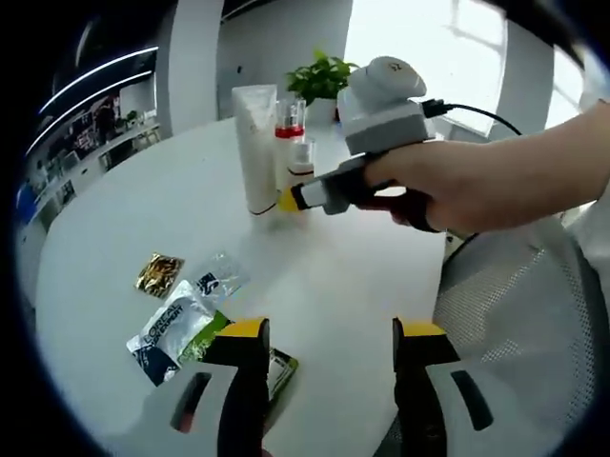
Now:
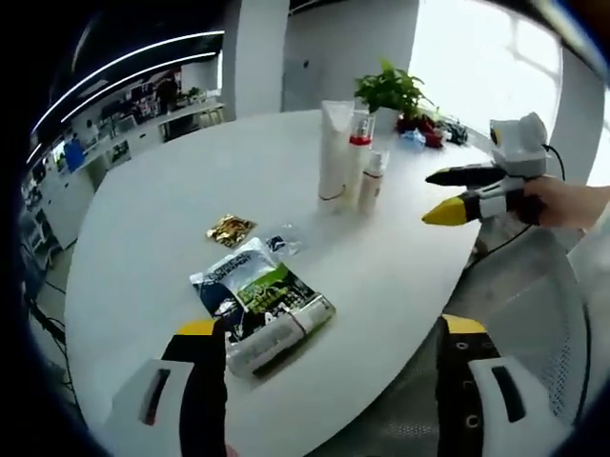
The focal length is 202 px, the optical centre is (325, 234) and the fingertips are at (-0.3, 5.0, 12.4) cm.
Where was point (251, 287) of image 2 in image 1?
[189, 348]
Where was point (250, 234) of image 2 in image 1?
[178, 276]
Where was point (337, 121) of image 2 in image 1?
[257, 110]
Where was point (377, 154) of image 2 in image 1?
[304, 145]
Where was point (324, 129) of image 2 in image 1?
[241, 124]
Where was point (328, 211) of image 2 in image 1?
[262, 229]
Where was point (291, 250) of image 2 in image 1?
[226, 290]
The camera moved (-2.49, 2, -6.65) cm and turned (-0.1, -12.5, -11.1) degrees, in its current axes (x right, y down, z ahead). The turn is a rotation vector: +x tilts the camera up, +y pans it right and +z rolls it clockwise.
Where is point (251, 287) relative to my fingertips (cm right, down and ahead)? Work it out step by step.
Same point in image 1: (189, 348)
Lens distortion: too large to triangulate
Estimated depth ≈ 22.9 cm
Right of the camera ≈ -9.0 cm
Down from the camera ≈ 6.5 cm
Offset = (right, down, depth) - fingertips = (-9.0, 6.5, 22.9) - (-0.3, 5.0, 12.4) = (-8.7, 1.5, 10.5) cm
Between the fingers? no
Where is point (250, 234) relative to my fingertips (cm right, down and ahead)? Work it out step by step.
Same point in image 1: (178, 276)
Lens distortion: too large to triangulate
Estimated depth ≈ 30.0 cm
Right of the camera ≈ -11.7 cm
Down from the camera ≈ 0.1 cm
Offset = (right, down, depth) - fingertips = (-11.7, 0.1, 30.0) - (-0.3, 5.0, 12.4) = (-11.4, -4.9, 17.6) cm
Between the fingers? no
